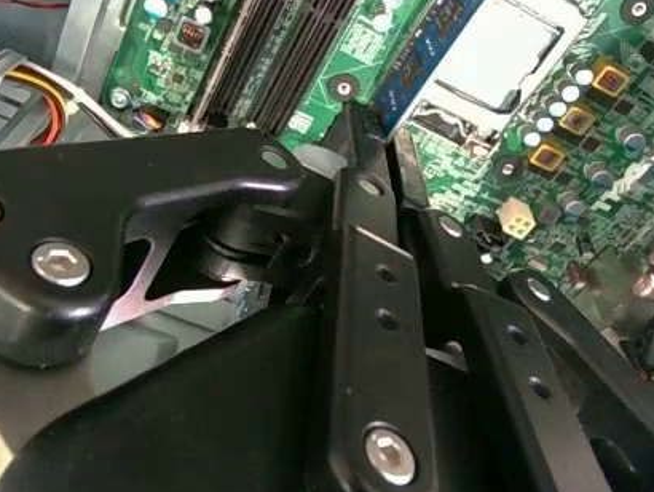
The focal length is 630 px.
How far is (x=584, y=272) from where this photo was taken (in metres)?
0.288

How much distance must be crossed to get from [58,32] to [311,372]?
207mm

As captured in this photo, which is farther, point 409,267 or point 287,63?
point 287,63

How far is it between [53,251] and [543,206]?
0.752 feet

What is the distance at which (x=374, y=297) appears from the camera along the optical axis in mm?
89

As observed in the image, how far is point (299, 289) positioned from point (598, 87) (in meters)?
0.166

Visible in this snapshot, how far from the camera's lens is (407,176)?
142 mm

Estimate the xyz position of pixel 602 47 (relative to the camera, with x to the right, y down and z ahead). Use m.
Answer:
(0.099, -0.071, 0.221)

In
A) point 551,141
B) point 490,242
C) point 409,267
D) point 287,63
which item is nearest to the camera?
point 409,267

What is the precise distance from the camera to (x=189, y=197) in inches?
3.79

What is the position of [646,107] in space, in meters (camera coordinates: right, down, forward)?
(0.122, -0.052, 0.237)

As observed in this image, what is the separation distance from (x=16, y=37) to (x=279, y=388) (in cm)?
21.8

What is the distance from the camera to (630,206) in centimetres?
26.6

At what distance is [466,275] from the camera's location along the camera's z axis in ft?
0.375

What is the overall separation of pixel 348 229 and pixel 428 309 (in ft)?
0.071

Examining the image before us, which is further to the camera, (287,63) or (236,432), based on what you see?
(287,63)

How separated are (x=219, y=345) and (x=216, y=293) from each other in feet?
0.115

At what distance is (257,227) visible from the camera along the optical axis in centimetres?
11.2

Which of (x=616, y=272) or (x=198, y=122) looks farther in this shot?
(x=616, y=272)

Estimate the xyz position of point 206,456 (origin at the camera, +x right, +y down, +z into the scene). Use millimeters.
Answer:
(-12, 21, 66)

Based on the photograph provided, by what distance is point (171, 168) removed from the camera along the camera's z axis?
9.7cm

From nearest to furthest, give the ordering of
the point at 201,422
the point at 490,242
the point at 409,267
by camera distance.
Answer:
the point at 201,422 → the point at 409,267 → the point at 490,242

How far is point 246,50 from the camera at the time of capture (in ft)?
0.716
